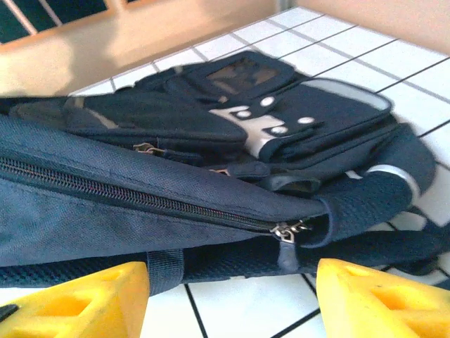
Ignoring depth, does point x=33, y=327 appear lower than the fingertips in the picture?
yes
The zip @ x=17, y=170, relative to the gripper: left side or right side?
left
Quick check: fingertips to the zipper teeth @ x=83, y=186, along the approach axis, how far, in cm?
about 4.9 cm
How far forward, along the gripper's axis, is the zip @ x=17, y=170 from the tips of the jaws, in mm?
about 44 mm
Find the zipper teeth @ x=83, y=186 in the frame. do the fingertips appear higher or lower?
lower
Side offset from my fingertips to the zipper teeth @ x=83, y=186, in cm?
left 7.1 cm
